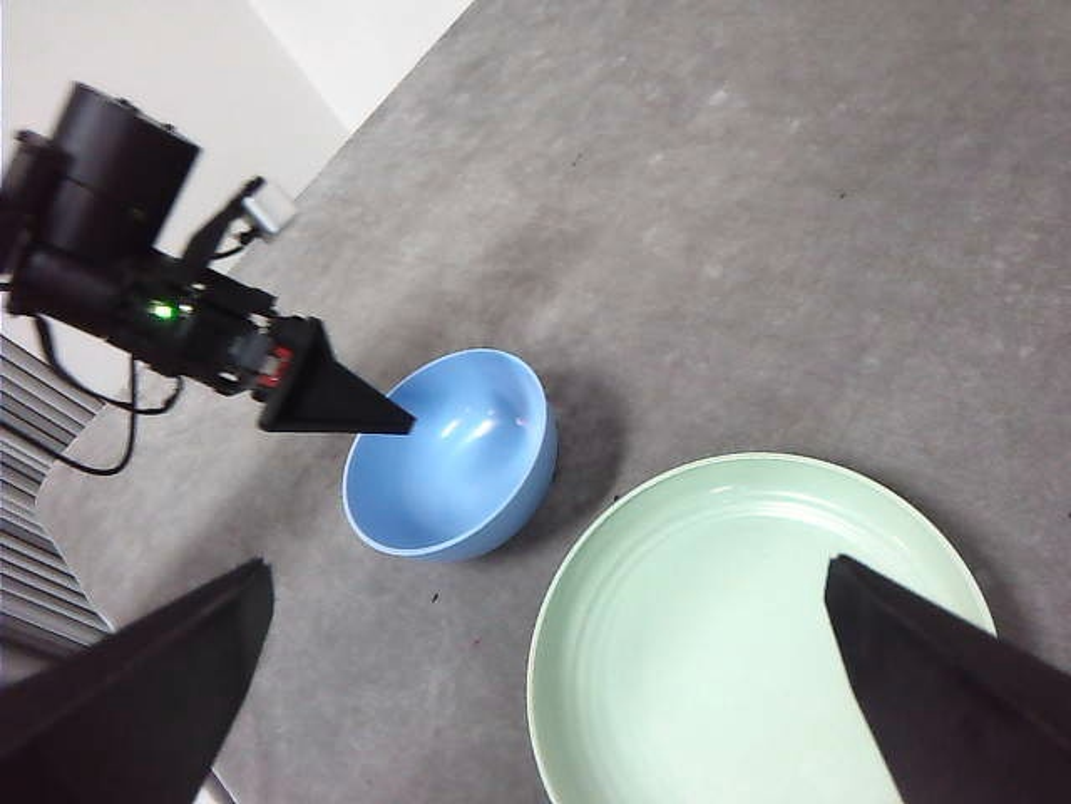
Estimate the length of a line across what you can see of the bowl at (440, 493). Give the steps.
Physical span ≈ 12.8 cm
Opposite edges: (389, 553), (524, 363)
Span in pixels = √((524 − 389)² + (553 − 363)²) = 233 px
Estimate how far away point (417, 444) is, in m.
0.475
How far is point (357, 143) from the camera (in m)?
0.808
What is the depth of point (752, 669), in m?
0.336
